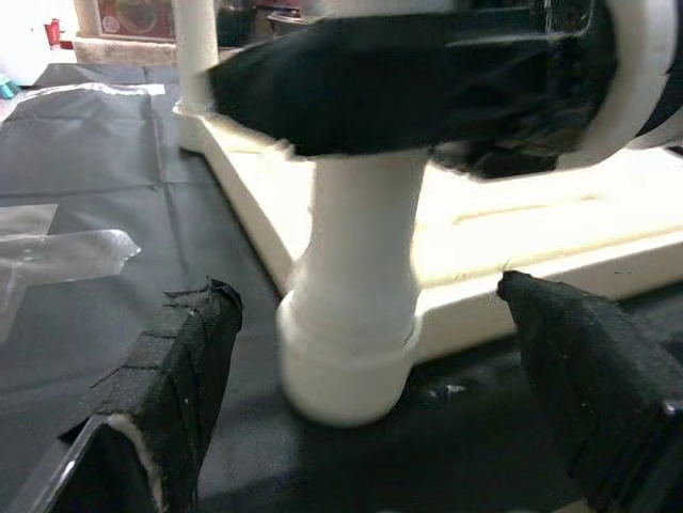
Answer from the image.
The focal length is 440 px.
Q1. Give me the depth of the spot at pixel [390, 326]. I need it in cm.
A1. Around 15.7 centimetres.

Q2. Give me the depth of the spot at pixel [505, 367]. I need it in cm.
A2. Around 20.8 centimetres.

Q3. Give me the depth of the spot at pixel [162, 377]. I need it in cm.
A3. Around 6.5 centimetres.

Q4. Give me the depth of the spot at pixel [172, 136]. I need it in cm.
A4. Around 46.6 centimetres.

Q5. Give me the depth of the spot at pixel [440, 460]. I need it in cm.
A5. Around 17.8 centimetres.

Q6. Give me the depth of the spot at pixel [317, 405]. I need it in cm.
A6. Around 17.5 centimetres.

